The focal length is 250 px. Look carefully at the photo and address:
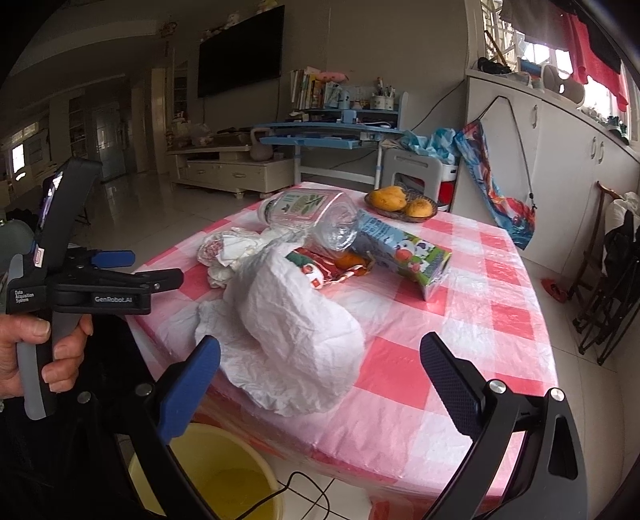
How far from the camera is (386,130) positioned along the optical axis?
104.3 cm

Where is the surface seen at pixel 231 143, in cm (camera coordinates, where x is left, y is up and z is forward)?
(71.0, 101.2, 170.1)

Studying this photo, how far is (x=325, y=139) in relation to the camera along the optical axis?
3.478 feet

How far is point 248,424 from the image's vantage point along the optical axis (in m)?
0.14

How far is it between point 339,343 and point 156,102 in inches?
174.05

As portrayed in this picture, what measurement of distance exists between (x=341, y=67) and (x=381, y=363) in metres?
1.80

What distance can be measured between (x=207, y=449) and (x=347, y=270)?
1.206 feet

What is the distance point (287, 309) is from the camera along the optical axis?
13.4cm

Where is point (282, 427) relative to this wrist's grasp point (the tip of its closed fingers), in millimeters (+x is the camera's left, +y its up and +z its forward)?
(25, -65, 3)

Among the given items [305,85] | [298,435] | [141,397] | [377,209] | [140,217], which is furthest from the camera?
[140,217]

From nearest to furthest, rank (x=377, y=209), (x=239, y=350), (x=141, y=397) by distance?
(x=141, y=397)
(x=239, y=350)
(x=377, y=209)

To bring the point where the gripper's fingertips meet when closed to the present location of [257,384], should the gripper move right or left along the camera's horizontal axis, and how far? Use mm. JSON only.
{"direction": "left", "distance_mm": 42}

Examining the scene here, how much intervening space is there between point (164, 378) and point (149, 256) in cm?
140.1

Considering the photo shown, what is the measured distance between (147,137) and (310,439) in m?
4.77

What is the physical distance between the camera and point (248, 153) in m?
1.65

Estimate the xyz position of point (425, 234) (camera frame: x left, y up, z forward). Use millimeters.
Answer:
(-176, 58, 381)

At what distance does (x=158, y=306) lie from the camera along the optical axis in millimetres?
214

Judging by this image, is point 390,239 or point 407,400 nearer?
point 407,400

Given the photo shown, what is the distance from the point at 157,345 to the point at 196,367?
0.538 ft

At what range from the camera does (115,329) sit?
252mm

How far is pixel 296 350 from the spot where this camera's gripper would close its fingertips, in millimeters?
17

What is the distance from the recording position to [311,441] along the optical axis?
0.12m

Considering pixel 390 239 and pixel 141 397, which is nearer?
pixel 141 397

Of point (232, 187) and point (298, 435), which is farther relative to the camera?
point (232, 187)

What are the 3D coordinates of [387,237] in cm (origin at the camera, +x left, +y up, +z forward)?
(-6.9, 3.2, 24.4)

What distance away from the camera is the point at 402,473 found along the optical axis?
10.3 cm

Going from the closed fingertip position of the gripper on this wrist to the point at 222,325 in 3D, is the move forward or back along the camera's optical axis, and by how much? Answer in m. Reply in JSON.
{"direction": "forward", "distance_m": 0.058}
